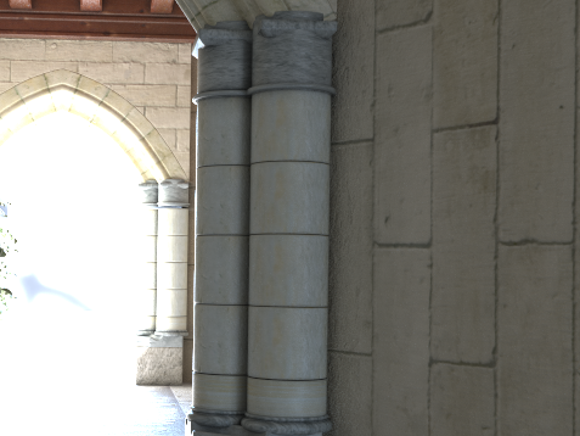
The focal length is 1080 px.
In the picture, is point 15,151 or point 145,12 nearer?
point 145,12

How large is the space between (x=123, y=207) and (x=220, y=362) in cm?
760

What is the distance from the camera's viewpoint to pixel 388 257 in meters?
3.40

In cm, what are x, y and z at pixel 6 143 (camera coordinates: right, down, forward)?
(-244, -65, 916)

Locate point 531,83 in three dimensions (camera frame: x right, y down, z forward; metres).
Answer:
(0.64, -0.36, 3.00)

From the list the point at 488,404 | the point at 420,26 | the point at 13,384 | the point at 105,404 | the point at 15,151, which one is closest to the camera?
the point at 488,404

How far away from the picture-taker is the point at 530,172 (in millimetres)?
2989

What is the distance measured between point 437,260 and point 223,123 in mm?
868

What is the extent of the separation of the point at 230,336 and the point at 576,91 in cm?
135

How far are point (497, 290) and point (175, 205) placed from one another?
20.8ft

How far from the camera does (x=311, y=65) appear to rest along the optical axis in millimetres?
3495

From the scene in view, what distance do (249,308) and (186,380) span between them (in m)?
6.06

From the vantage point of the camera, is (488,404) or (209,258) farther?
(209,258)

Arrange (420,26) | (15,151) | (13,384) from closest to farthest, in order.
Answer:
(420,26), (13,384), (15,151)

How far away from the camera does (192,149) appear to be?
9.53 meters

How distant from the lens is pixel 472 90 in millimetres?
3168

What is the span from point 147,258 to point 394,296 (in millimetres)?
6129

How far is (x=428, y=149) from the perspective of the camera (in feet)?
10.8

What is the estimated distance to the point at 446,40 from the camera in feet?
10.7

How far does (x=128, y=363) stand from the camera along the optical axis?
37.3ft

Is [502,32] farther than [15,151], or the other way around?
[15,151]

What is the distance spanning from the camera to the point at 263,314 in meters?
3.46

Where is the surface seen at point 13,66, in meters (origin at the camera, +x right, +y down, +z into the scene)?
(-2.35, -1.29, 9.05)
